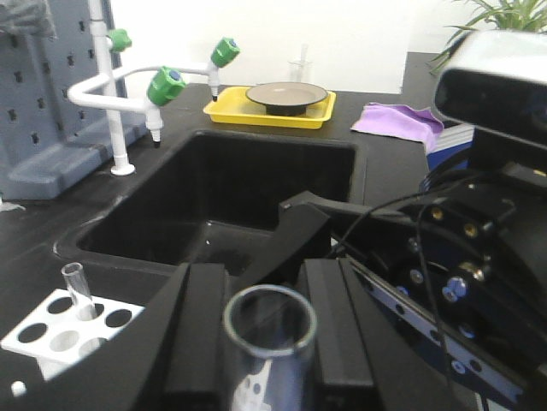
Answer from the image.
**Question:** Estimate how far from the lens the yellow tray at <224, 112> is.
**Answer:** 1.083 metres

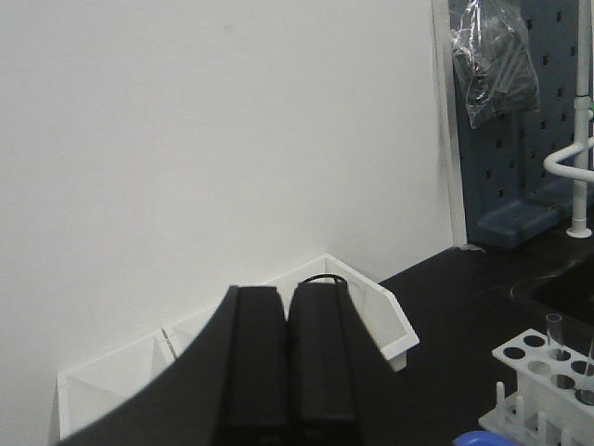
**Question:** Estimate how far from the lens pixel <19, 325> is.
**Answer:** 0.628 metres

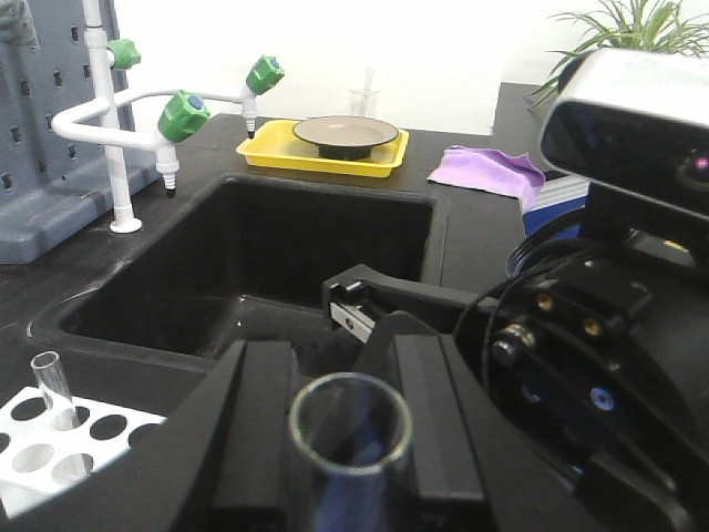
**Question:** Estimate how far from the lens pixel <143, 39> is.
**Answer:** 1.227 metres

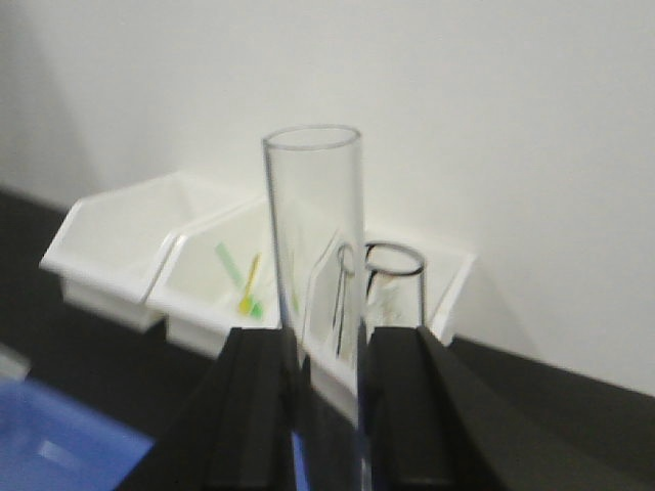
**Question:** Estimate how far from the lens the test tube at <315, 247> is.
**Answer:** 0.107 metres

